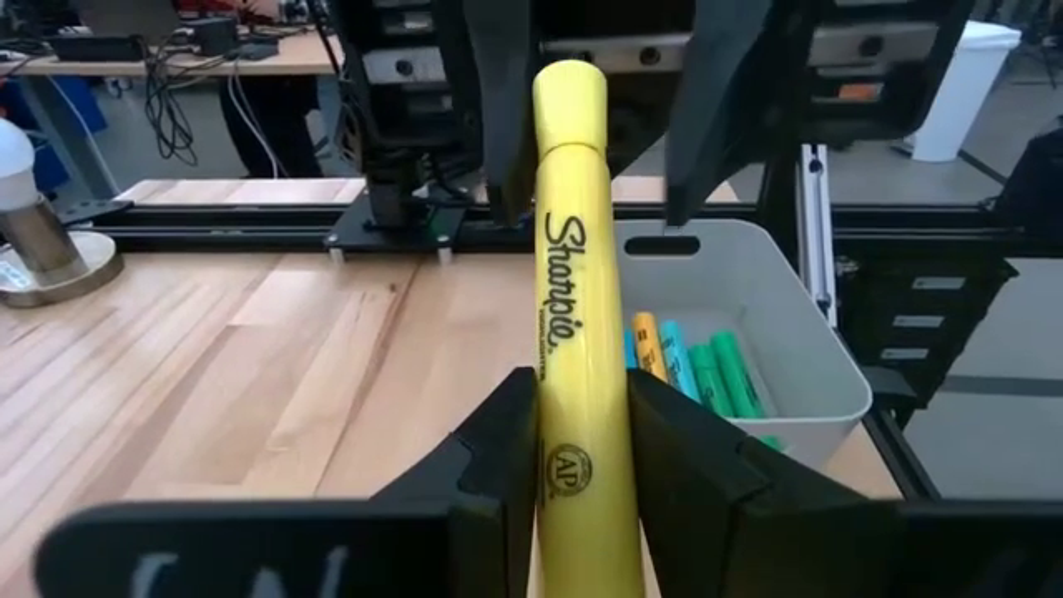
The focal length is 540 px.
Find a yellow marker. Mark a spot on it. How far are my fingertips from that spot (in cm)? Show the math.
Where the fingertips would meet: pixel (586, 398), depth ≈ 11.0 cm
Yellow marker: pixel (588, 514), depth ≈ 9.1 cm
Forward = object depth − fingertip depth = 9.1 − 11.0 = -1.9 cm
Right of the fingertips ≈ -0.1 cm
Down from the fingertips ≈ 1.6 cm
Total distance = √(forward² + right² + down²) = √((-1.9)² + (-0.1)² + 1.6²) = 2.5 cm
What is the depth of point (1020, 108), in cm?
336.7
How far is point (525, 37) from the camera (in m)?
0.14
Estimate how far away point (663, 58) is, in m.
0.16
